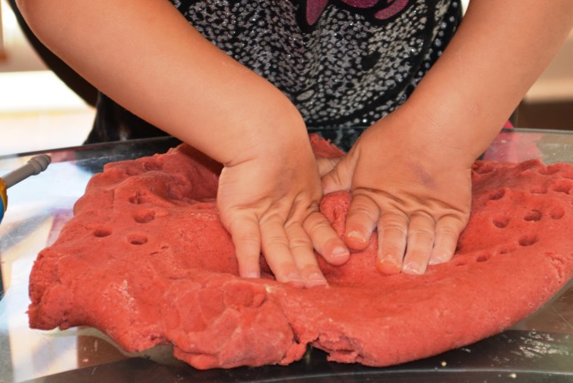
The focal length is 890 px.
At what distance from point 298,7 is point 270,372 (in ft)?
1.24

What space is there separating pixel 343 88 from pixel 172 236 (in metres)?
0.33

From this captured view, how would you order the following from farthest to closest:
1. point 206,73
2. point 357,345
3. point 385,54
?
point 385,54 > point 206,73 > point 357,345

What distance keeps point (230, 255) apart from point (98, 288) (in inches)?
4.0

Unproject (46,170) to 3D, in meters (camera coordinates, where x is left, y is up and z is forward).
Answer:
(0.21, 0.02, 0.79)

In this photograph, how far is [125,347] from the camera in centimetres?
53

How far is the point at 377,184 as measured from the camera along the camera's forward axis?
0.67 metres

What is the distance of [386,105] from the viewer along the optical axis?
0.88 meters

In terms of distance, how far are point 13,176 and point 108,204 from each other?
0.38 feet

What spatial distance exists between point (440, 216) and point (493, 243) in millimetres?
46

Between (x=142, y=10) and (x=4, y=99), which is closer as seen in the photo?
(x=142, y=10)

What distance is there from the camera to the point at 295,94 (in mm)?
870

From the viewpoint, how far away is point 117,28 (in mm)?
639

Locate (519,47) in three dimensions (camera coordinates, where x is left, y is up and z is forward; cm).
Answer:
(-18, 11, 68)

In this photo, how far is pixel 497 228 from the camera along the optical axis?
0.63 metres

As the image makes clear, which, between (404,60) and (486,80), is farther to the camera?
(404,60)

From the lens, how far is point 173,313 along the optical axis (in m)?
0.53

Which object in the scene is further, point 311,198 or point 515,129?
point 515,129

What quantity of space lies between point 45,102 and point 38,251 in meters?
1.75

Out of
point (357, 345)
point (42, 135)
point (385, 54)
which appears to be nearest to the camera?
point (357, 345)

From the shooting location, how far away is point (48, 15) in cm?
65

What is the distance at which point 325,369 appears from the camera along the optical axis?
1.72 ft

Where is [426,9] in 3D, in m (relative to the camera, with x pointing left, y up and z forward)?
(-0.13, 0.17, 0.84)
